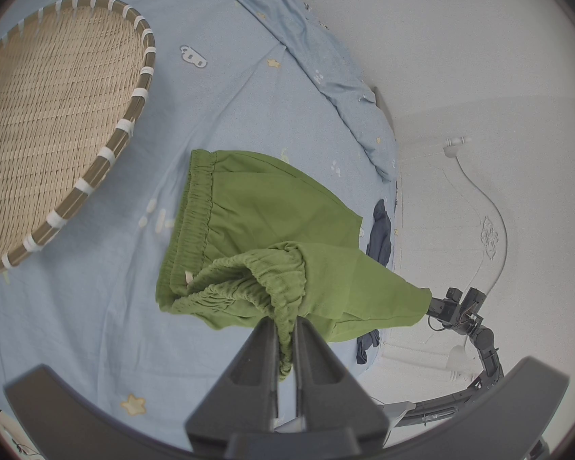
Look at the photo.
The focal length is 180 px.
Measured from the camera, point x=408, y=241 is 91.3 centimeters away.
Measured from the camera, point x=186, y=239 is 17.4 centimeters away.
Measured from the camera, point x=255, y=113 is 26.7 centimeters away.
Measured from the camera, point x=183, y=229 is 17.4 centimeters away.
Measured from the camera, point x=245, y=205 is 23.4 centimeters away.
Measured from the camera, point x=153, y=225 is 16.2 centimeters away.
